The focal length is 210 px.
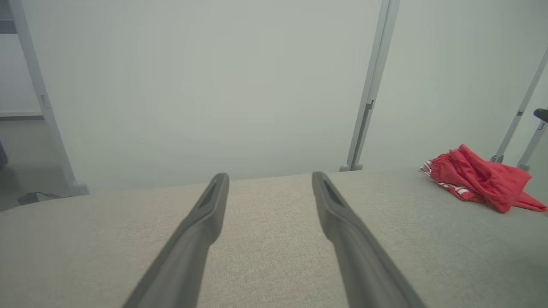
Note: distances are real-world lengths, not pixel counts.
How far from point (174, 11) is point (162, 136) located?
13.30 inches

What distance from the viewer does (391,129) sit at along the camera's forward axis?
86.5 centimetres

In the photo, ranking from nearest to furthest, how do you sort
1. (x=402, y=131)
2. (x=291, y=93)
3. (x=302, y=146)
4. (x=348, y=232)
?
(x=348, y=232)
(x=291, y=93)
(x=302, y=146)
(x=402, y=131)

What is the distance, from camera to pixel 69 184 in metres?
0.628

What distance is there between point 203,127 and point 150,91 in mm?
174

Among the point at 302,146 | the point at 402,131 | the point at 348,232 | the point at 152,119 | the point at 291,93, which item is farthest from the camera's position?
the point at 402,131

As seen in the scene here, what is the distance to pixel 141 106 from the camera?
0.590m

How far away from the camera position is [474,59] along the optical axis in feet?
2.697

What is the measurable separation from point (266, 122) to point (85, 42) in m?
0.515

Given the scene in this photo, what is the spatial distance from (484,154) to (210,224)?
5.119 ft

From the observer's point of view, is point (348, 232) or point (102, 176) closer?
point (348, 232)

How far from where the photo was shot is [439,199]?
42.2 centimetres

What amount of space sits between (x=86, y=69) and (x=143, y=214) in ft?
1.528

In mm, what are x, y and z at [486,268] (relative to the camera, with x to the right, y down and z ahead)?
(296, 146, 275)

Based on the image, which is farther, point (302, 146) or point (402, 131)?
point (402, 131)

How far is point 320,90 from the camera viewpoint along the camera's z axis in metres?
0.710

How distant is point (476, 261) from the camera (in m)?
0.284

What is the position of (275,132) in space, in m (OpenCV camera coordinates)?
(0.005, -0.110, 0.732)

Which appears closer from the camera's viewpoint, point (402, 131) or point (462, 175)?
point (462, 175)

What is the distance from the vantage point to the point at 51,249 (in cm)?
25.3

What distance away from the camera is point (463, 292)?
0.238m

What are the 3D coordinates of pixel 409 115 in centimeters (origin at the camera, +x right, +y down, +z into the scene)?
(56.2, -20.1, 85.9)

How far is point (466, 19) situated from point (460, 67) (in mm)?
182
